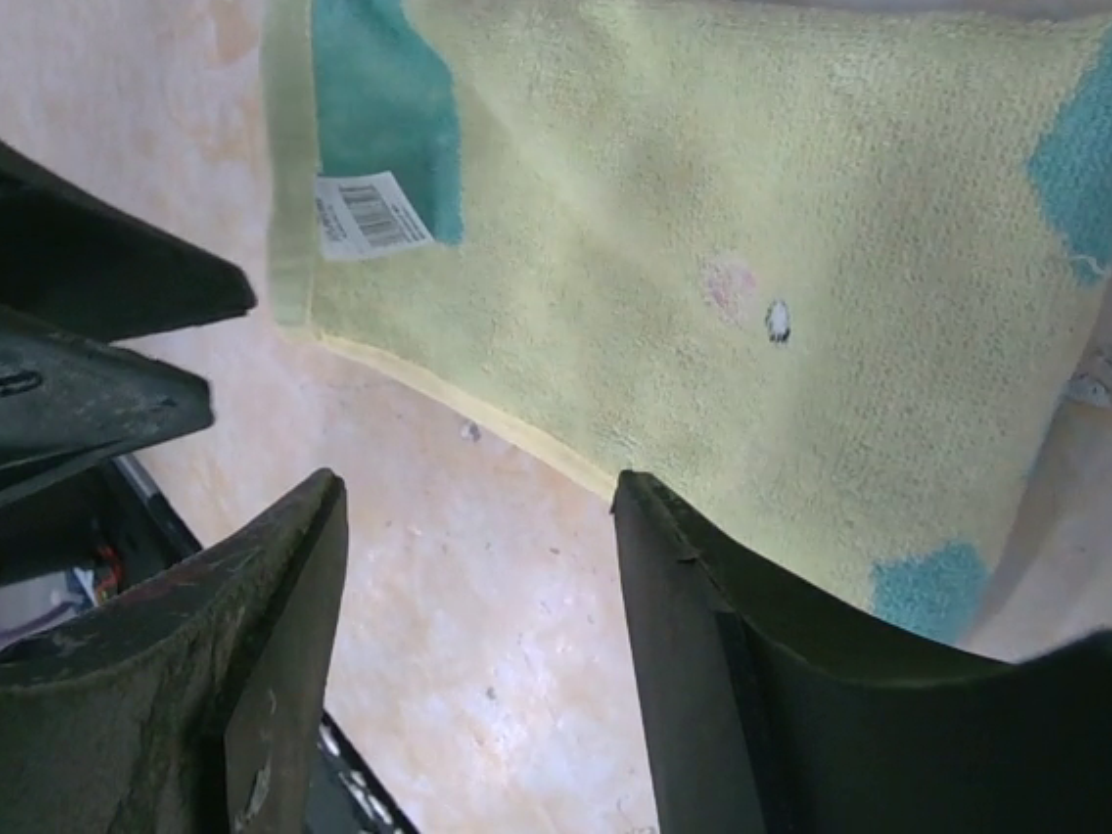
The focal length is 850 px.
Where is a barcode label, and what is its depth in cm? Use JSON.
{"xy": [372, 228], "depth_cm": 26.7}
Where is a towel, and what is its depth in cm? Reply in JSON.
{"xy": [713, 231], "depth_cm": 18.8}
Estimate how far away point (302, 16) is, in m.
0.27
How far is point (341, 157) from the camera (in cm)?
26.5
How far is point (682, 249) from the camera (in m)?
0.20
